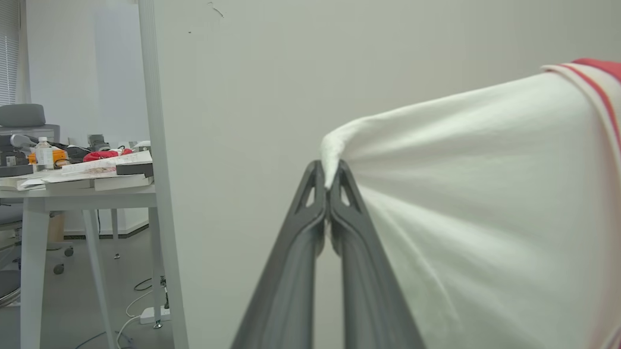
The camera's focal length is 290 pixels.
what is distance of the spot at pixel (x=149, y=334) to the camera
4.4 feet

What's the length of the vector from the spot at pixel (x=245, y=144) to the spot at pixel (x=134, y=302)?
5.3 feet

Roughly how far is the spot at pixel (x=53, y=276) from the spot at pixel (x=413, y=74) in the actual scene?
8.4 feet

